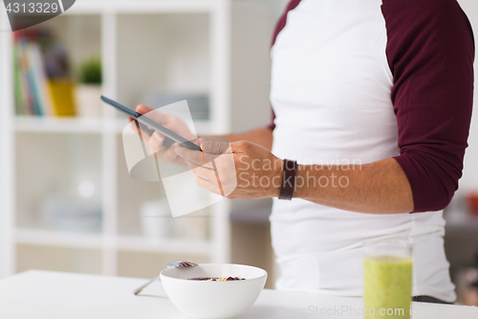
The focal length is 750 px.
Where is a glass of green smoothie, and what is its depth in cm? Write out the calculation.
Pixel: (387, 280)
Edge pixels: (386, 317), (389, 240)
Span in the image = √((389 − 386)² + (317 − 240)²) = 77 px
True span ≈ 10.9 cm
Depth = focal length × true span ÷ span in the image = 750 × 10.9 ÷ 77 = 106.2 cm
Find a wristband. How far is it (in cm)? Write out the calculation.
Pixel: (288, 179)
Edge pixels: (285, 198), (291, 160)
Span in the image = √((291 − 285)² + (198 − 160)²) = 38 px
True span ≈ 6.2 cm
Depth = focal length × true span ÷ span in the image = 750 × 6.2 ÷ 38 = 122.4 cm
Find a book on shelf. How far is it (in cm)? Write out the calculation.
Pixel: (41, 76)
Edge pixels: (29, 31), (52, 115)
Span in the image = √((52 − 29)² + (115 − 31)²) = 87 px
True span ≈ 30.7 cm
Depth = focal length × true span ÷ span in the image = 750 × 30.7 ÷ 87 = 264.7 cm
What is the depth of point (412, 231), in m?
1.395
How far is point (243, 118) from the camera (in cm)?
251.1
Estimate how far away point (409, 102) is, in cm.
126.3
